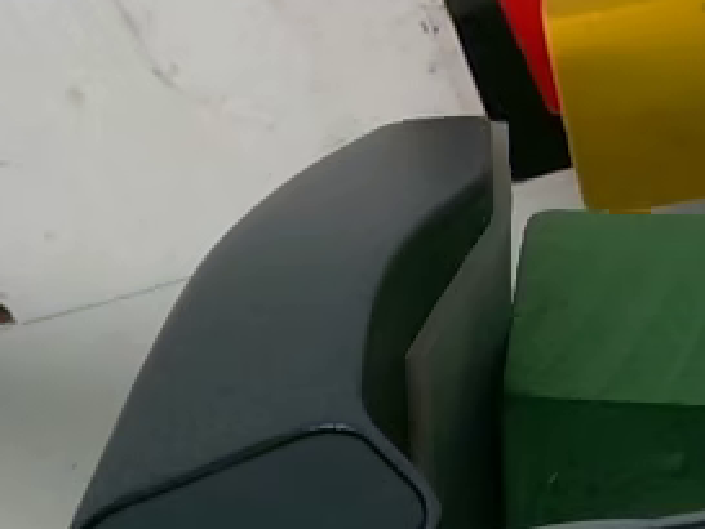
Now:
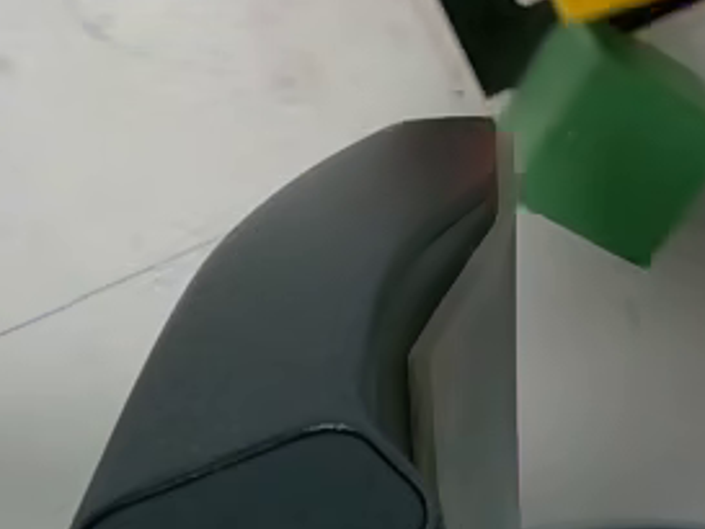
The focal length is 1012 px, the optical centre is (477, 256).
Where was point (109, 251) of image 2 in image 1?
[153, 262]
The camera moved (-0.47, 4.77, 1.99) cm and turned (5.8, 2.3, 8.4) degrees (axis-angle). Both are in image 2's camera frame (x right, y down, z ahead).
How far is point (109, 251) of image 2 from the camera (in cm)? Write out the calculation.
Same point in image 1: (153, 262)
Lens distortion: small
Without the rotation = (153, 262) rotated by (-5.8, -2.3, -8.4) degrees = (117, 417)
Parallax in y = 417 - 251 = 166 px
Pixels from centre = 417 - 256 = 161 px
Depth = (focal length * move down - pixels from centre * move ahead) / parallax = (1012 * 4.77 - 161 * 1.99) / 166 = (4827.24 - 320.39) / 166 = 4506.85 / 166 = 27.1 cm
